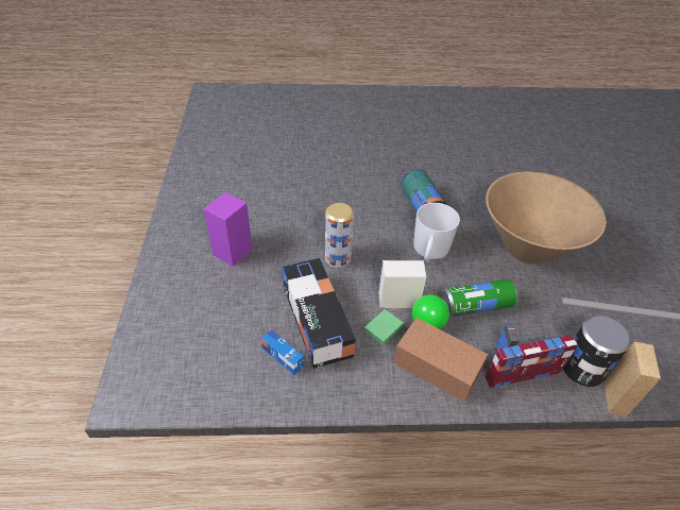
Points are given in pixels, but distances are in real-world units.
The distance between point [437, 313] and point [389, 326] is 91 mm.
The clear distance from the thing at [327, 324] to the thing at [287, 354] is 13 mm.
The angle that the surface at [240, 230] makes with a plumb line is 0 deg.
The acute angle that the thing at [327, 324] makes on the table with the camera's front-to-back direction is 22 deg.
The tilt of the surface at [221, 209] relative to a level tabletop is 1 deg.
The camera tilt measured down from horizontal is 46 deg.
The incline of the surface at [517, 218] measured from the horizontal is 57 deg.
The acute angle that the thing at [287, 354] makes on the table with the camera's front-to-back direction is 50 deg.
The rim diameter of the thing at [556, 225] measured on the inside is 223 mm.
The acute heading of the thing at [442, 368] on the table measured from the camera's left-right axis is 33 deg.
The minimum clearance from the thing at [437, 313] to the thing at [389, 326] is 18 mm.
